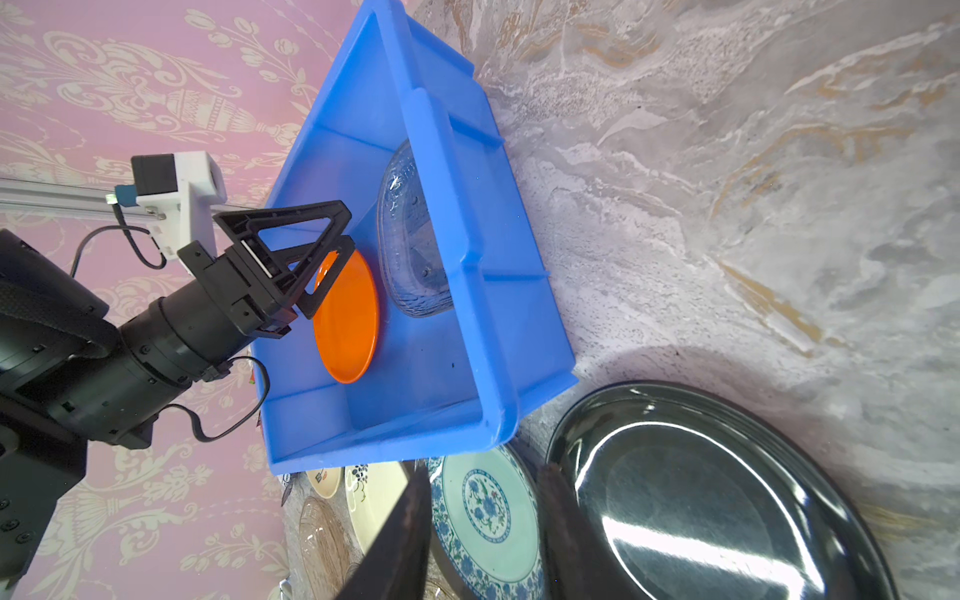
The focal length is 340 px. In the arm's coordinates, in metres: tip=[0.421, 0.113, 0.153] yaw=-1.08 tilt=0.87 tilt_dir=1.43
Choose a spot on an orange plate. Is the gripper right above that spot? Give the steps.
Orange plate: pixel (348, 315)
Where the gripper would land: (631, 391)
Error right in the image ~ -0.328 m
Error up in the image ~ 0.025 m
Image right, in the arm's axes = (cos(yaw), sin(yaw)) = (cos(-1.08), sin(-1.08)) = (0.471, -0.882)
Image up, in the arm's axes = (-sin(yaw), cos(yaw)) = (0.882, 0.471)
Move = error right * image right + error up * image up = -0.328 * (0.471, -0.882) + 0.025 * (0.882, 0.471) = (-0.132, 0.301) m
New position = tip + move = (0.421, 0.113) + (-0.132, 0.301) = (0.289, 0.414) m
Distance to move = sqrt((-0.132)**2 + 0.301**2) = 0.329 m
Lined up (within 0.02 m)? 0.329 >= 0.02, so no
